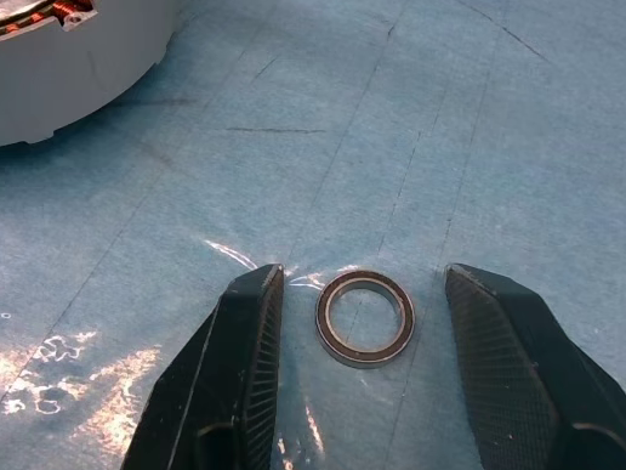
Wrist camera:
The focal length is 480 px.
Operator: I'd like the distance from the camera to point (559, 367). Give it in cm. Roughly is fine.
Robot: Estimated at 7 centimeters.
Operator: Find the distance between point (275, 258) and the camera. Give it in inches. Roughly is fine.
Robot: Estimated at 4 inches.
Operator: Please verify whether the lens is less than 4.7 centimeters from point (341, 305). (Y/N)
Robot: N
